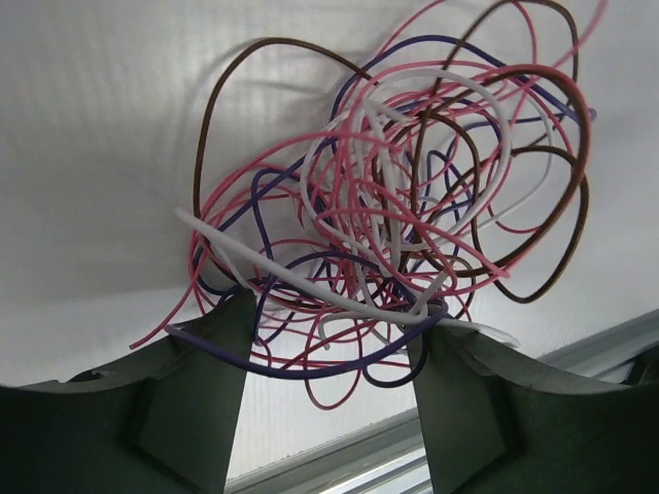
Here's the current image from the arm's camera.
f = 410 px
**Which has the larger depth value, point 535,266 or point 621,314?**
Point 621,314.

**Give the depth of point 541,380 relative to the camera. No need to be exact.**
About 7 centimetres.

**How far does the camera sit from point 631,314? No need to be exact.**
About 32 centimetres.

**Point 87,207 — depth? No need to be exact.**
About 13 centimetres.

